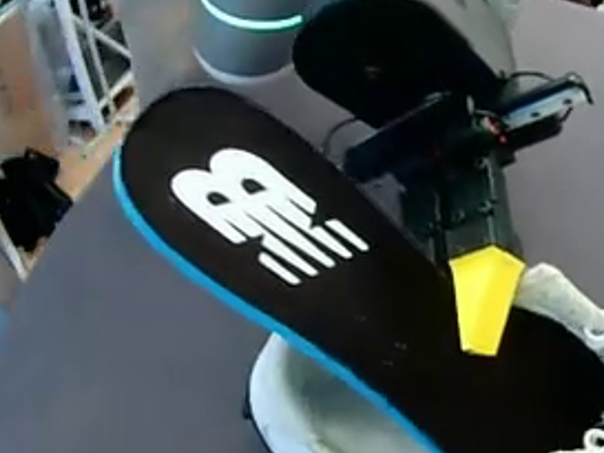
What's the depth to the insole seen at x=350, y=290, in cm? A rough figure will do. 14cm
Verify: the point at x=552, y=102 has smaller depth from the camera than the point at x=403, y=370. no
Depth to the point at x=155, y=164, please. [cm] A rough figure will do. 13cm
